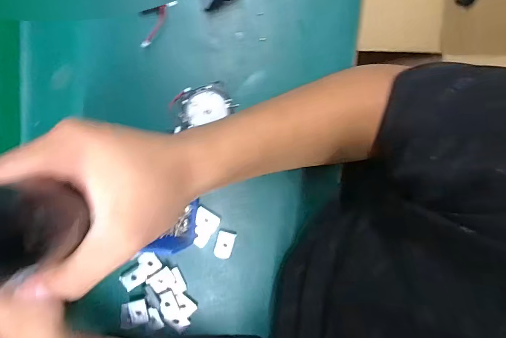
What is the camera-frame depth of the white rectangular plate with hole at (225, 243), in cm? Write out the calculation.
Opposite edges: (228, 231), (220, 259)
Actual size across the view: about 3.2 cm
Apparent size = sqrt((228 - 220)^2 + (259 - 231)^2) = 29 px
Focal length: about 340 px
Depth = focal length * actual size / apparent size = 340 * 3.2 / 29 = 37.5 cm
